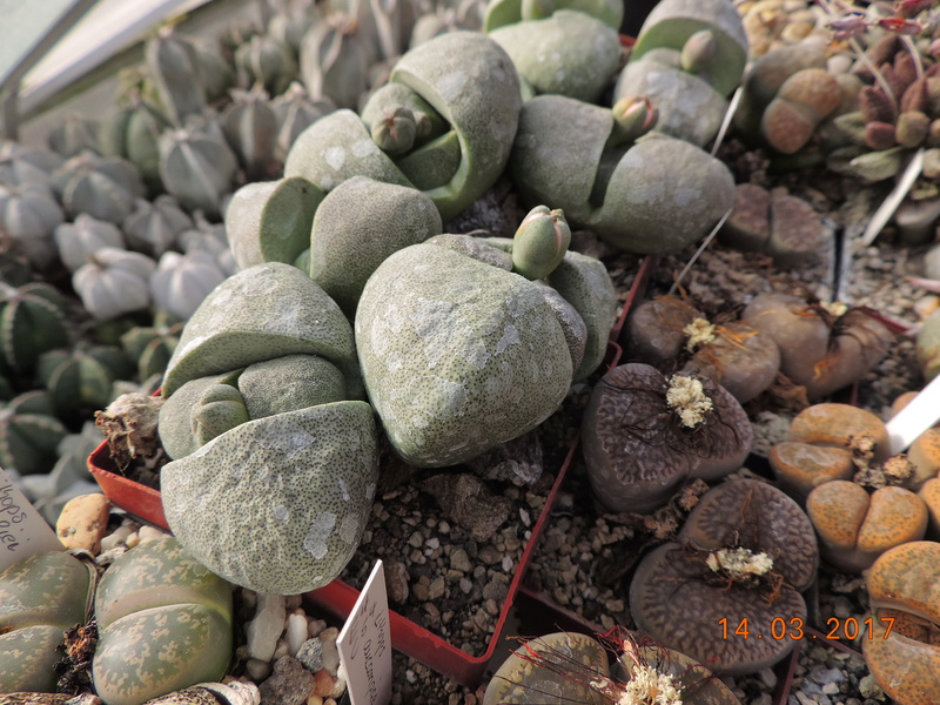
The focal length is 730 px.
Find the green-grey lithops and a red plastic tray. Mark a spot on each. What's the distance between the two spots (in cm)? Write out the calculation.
Green-grey lithops: at (462, 350), depth ≈ 13.4 cm
Red plastic tray: at (347, 595), depth ≈ 15.1 cm
Gap across the image ≈ 5.6 cm
Depth gap = 15.1 − 13.4 = 1.7 cm
Distance = √(gap across the image² + depth gap²) = √(5.6² + 1.7²) = 5.9 cm
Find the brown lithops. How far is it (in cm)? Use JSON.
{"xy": [731, 581], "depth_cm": 15.8}
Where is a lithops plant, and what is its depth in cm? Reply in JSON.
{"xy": [277, 440], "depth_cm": 13.7}
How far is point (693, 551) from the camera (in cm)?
16.4
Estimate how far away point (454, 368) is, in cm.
13.4
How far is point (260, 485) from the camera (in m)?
0.134
